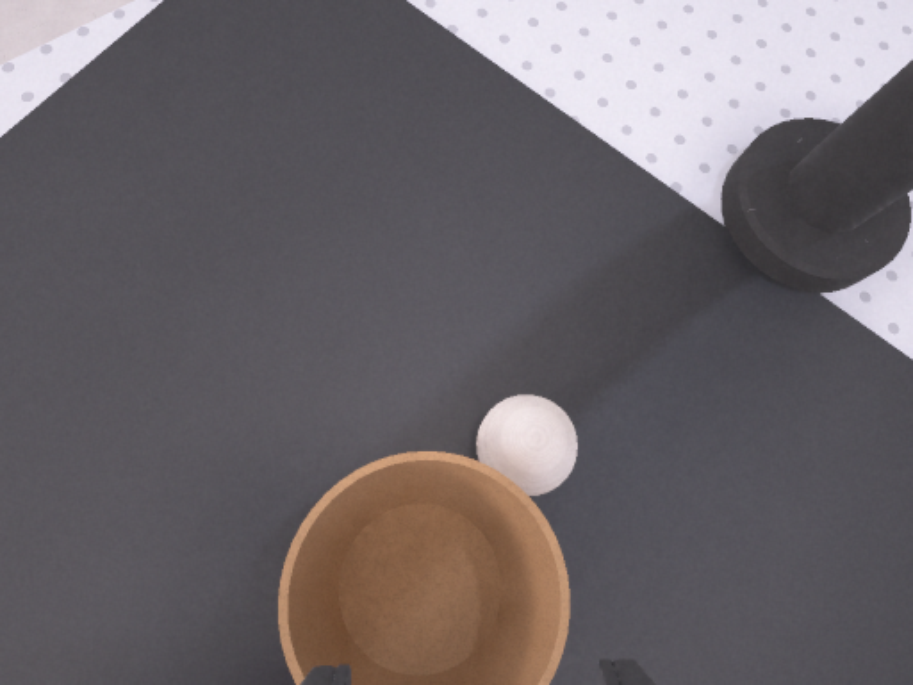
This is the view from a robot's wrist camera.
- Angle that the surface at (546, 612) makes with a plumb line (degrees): 5°
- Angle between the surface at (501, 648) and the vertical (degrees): 15°
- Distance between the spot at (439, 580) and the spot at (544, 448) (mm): 73 mm
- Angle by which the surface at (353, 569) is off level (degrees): 0°
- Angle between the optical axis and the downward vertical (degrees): 17°
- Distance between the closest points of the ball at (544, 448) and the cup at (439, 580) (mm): 9 mm
